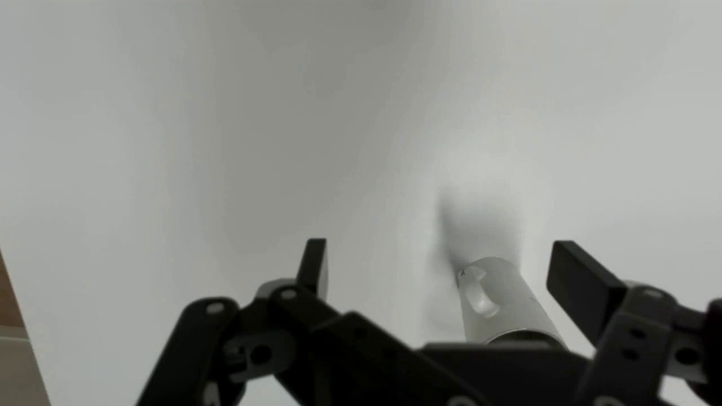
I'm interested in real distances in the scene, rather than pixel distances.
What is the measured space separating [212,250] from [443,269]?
0.262 m

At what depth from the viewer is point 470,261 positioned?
45.5 centimetres

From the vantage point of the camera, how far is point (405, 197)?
43.0 centimetres

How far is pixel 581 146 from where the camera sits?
397mm

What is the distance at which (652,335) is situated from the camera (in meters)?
0.091

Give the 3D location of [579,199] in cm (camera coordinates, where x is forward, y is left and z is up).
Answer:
(41.8, -21.8, 0.6)

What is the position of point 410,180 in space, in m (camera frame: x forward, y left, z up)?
(0.422, -0.048, 0.025)

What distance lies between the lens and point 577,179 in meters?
0.410

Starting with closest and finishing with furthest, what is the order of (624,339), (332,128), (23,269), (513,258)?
1. (624,339)
2. (332,128)
3. (513,258)
4. (23,269)

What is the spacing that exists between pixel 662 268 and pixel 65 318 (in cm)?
71.2

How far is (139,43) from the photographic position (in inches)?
15.27

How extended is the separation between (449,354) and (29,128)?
1.681ft

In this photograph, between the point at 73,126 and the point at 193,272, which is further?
the point at 193,272

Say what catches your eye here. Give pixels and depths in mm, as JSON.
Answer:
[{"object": "mug", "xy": [502, 299], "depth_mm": 365}]

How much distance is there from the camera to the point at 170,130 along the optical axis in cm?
42.0

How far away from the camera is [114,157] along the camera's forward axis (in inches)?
17.20

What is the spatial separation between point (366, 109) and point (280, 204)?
0.138 metres

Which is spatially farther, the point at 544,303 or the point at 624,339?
the point at 544,303
